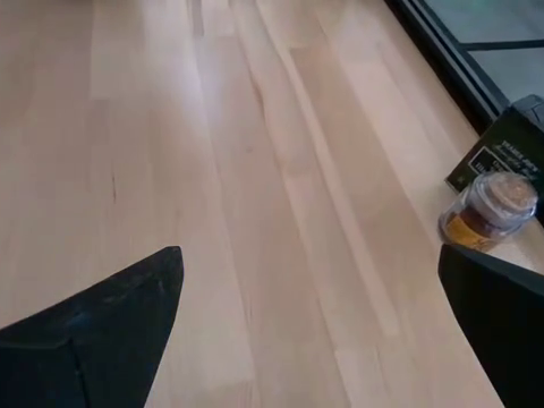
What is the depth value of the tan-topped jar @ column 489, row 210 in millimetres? 228
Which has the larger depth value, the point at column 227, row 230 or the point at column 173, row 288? point at column 227, row 230
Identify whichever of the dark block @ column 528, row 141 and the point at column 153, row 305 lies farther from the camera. dark block @ column 528, row 141
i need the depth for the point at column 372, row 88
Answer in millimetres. 355
